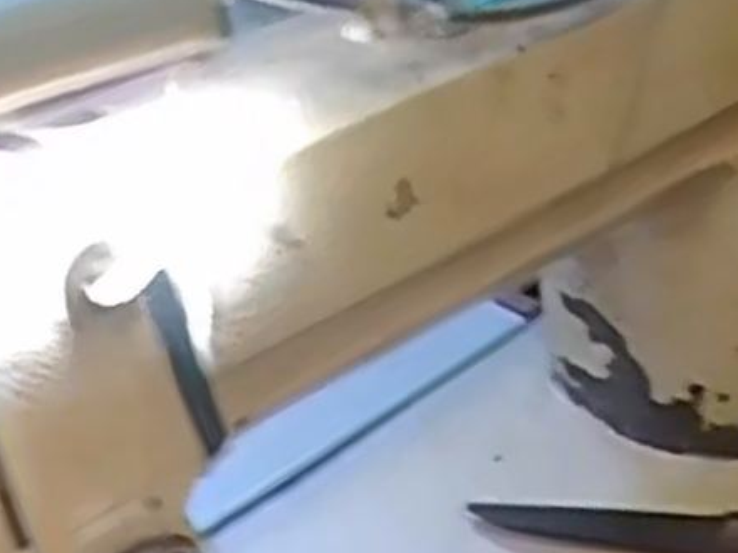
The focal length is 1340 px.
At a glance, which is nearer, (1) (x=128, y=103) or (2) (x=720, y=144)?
(1) (x=128, y=103)

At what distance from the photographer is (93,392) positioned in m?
0.30

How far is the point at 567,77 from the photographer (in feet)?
1.22

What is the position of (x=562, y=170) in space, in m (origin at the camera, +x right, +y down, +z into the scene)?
(0.055, -0.030, 0.380)

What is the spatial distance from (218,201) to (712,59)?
0.18 m

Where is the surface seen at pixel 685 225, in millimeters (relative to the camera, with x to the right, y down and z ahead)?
(108, -18, 451)

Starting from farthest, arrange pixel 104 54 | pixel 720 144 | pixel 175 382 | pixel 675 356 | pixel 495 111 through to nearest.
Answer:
pixel 675 356, pixel 720 144, pixel 495 111, pixel 175 382, pixel 104 54

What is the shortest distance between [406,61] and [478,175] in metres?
0.04

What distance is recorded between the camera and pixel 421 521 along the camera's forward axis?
1.660 feet

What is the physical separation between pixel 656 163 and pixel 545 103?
66mm

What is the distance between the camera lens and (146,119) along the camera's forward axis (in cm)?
33.2

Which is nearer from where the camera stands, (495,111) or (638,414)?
(495,111)

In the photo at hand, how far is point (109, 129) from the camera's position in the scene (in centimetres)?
32.8

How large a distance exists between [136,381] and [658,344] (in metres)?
0.25

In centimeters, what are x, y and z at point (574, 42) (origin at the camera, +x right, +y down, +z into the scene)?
(5.7, -6.5, 37.0)

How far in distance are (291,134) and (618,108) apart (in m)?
0.11

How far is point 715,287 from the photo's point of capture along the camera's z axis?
0.47 meters

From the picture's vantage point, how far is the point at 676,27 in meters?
0.39

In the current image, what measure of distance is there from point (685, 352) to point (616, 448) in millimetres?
58

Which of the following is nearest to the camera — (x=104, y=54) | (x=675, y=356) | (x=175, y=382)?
(x=104, y=54)

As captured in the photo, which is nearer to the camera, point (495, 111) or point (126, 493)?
point (126, 493)

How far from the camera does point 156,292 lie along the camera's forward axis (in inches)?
11.98

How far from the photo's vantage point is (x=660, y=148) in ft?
1.34
